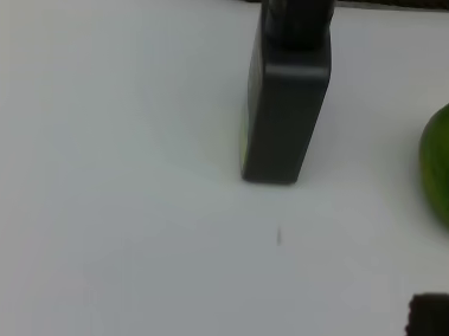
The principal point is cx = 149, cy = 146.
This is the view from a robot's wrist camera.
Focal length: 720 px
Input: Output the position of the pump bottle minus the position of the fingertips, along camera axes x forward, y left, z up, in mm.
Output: (234, -65, 56)
